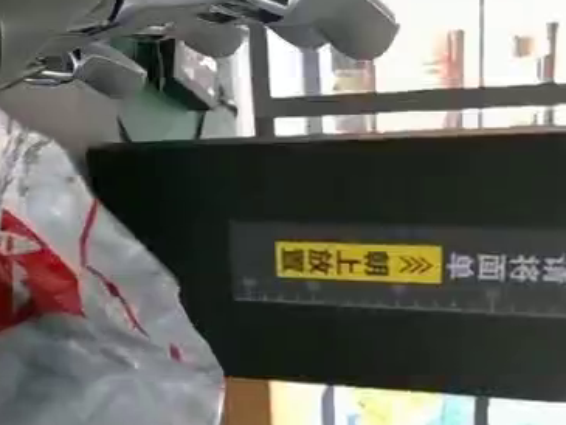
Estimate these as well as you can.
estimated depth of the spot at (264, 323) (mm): 394
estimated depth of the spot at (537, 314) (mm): 347
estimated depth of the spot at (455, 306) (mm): 358
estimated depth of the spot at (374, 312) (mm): 373
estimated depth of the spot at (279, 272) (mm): 384
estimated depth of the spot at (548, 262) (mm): 340
